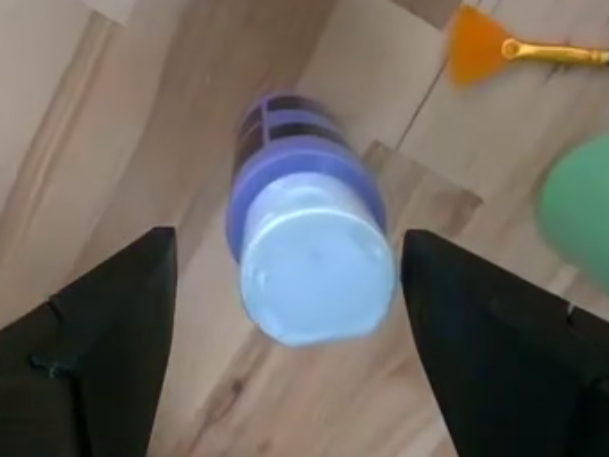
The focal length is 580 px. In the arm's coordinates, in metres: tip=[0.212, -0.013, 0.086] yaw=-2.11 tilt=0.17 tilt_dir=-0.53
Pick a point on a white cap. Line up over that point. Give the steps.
White cap: pixel (316, 251)
Spot straight below the gripper: (288, 263)
Gap right in the image ≈ 0.004 m
Gap up in the image ≈ 0.006 m
Image right, in the arm's axes = (cos(yaw), sin(yaw)) = (cos(-2.11), sin(-2.11)) = (-0.513, -0.858)
Image up, in the arm's axes = (-sin(yaw), cos(yaw)) = (0.858, -0.513)
Move = gap right × image right + gap up × image up = 0.004 × (-0.513, -0.858) + 0.006 × (0.858, -0.513) = (0.003, -0.007) m
Goal = tip + move = (0.212, -0.013) + (0.003, -0.007) = (0.215, -0.020) m
Distance to move = √(0.003² + (-0.007)²) = 0.008 m
Lined up already (within 0.02 m)? 0.008 < 0.02, so yes
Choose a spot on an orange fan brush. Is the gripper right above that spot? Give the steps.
Orange fan brush: pixel (518, 51)
Spot straight below the gripper: (288, 263)
Gap right in the image ≈ 0.078 m
Gap up in the image ≈ 0.041 m
Image right, in the arm's axes = (cos(yaw), sin(yaw)) = (cos(-2.11), sin(-2.11)) = (-0.513, -0.858)
Image up, in the arm's axes = (-sin(yaw), cos(yaw)) = (0.858, -0.513)
Move = gap right × image right + gap up × image up = 0.078 × (-0.513, -0.858) + 0.041 × (0.858, -0.513) = (-0.005, -0.088) m
Goal = tip + move = (0.212, -0.013) + (-0.005, -0.088) = (0.207, -0.101) m
Distance to move = √((-0.005)² + (-0.088)²) = 0.088 m
Lined up (within 0.02 m)? 0.088 ≥ 0.02, so no
